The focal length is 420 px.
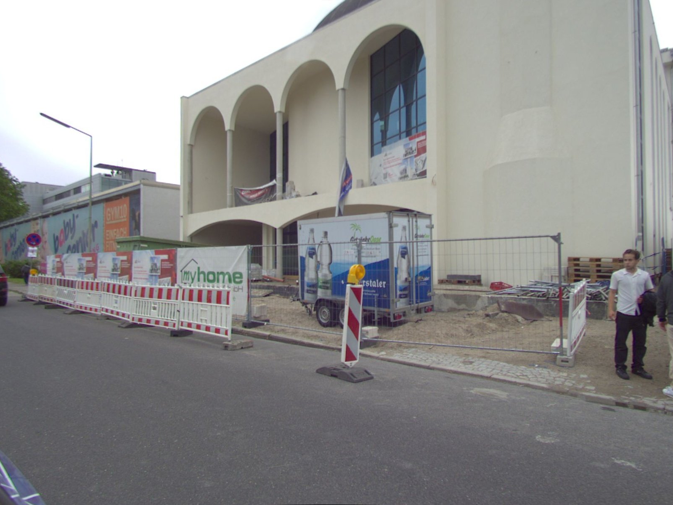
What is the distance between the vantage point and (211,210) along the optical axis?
1085 inches

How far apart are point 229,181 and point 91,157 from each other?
753 centimetres

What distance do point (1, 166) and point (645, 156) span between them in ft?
286

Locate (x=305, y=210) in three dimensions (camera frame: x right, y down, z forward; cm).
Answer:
(-144, -190, 1937)

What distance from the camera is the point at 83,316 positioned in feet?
43.3

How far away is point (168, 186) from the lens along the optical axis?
31.4 m

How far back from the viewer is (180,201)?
26.2 m

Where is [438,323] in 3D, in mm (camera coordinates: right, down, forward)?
(2309, 1563, 9537)

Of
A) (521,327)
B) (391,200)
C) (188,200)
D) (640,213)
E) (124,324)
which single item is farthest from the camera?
(188,200)

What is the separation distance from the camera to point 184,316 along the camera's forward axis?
901cm

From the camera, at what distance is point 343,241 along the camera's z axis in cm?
996

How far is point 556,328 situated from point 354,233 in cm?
473

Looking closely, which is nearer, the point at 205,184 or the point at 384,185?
the point at 384,185

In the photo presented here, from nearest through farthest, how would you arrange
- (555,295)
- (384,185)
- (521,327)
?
(521,327), (555,295), (384,185)

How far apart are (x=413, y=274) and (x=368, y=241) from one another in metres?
1.26

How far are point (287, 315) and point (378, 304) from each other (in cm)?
376

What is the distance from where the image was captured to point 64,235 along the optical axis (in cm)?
4177

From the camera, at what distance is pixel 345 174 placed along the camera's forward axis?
714 inches

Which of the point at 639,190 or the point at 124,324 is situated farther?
the point at 639,190

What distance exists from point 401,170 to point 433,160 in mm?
2792

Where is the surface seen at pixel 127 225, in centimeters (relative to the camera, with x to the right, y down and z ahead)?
(-1610, -199, 3208)

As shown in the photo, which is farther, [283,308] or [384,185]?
[384,185]

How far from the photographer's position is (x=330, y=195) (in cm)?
1833
